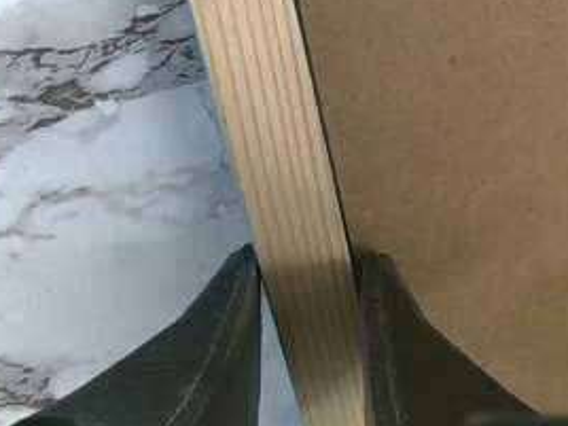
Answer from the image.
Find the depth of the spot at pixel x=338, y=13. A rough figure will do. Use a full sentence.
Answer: The z-distance from the camera to the spot at pixel x=338, y=13 is 132mm.
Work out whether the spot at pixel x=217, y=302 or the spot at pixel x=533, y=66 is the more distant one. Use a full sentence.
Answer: Of the spot at pixel x=217, y=302 and the spot at pixel x=533, y=66, the more remote from the camera is the spot at pixel x=533, y=66.
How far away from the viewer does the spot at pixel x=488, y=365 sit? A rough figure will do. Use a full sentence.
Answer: The depth of the spot at pixel x=488, y=365 is 167mm.
